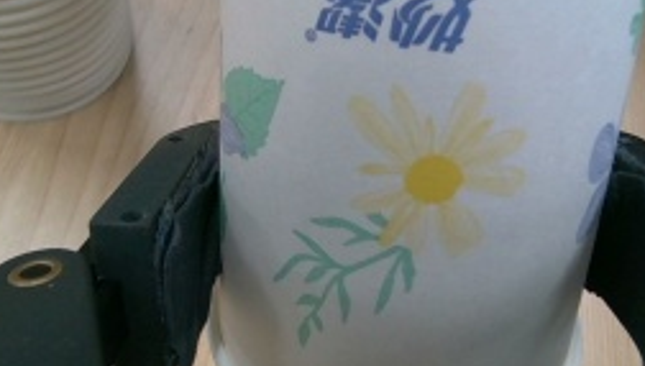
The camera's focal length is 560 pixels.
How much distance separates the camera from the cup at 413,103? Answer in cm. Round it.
5
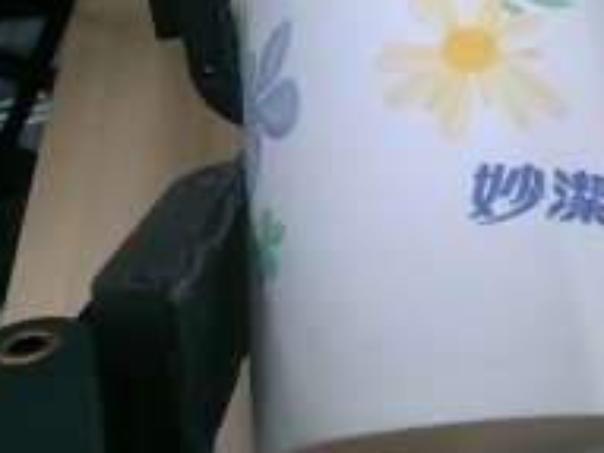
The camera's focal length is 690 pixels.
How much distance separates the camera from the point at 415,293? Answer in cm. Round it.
7
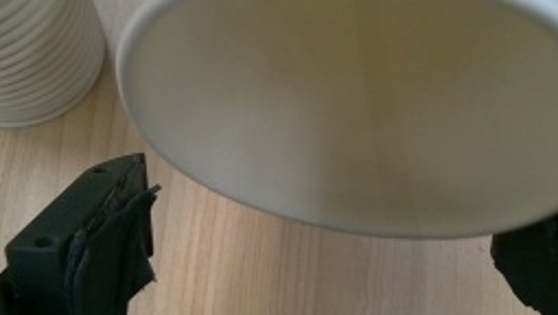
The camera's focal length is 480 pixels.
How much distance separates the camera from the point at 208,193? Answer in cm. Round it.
20
